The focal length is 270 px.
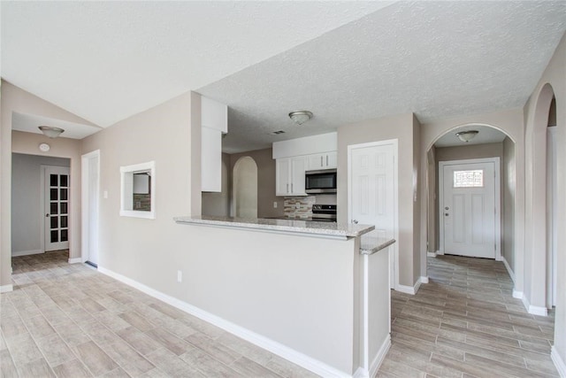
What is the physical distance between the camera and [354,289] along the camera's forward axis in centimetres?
184

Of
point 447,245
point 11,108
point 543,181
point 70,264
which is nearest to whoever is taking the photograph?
point 543,181

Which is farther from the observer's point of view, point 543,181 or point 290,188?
point 290,188

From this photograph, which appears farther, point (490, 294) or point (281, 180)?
point (281, 180)

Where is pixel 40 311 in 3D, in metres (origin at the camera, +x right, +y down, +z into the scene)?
(-2.70, 1.36, 3.00)

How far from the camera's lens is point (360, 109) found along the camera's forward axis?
345 centimetres

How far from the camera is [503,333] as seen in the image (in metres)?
2.54

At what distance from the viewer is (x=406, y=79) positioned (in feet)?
8.50

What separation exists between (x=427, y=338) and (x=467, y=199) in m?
4.51

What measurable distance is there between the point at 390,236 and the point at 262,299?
221 cm

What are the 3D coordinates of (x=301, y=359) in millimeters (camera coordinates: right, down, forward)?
(138, 1303, 2057)

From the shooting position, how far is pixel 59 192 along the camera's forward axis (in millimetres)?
6262

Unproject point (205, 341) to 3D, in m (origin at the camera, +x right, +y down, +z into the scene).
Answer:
(-0.69, 1.35, 2.39)

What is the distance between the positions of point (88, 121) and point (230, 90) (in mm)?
2814

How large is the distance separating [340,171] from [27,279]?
5.05 m

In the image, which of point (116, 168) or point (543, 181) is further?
point (116, 168)

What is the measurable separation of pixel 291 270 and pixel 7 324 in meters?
2.95

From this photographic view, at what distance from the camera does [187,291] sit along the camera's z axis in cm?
300

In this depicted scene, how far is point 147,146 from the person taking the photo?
3.58m

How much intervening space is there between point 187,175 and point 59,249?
5606 mm

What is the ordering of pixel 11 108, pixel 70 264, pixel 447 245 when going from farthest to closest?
pixel 447 245, pixel 70 264, pixel 11 108

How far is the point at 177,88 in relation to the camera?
2.99 meters

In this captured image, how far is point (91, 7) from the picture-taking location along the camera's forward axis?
203 centimetres
